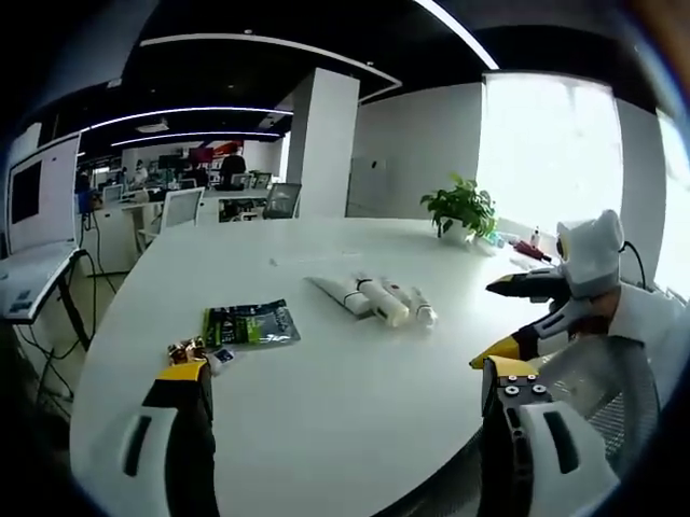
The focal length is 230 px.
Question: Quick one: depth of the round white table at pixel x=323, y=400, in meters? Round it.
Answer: 0.23

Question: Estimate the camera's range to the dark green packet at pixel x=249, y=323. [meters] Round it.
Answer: 0.35

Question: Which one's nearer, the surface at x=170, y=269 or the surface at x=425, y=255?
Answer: surface at x=170, y=269

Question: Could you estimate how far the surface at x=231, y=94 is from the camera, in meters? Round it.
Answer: 3.37

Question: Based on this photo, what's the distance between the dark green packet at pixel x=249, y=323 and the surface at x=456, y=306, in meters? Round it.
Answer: 0.44

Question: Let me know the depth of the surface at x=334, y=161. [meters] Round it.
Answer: 3.02

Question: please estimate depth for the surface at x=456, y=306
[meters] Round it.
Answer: 0.48

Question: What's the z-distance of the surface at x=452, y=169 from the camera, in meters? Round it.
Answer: 2.54

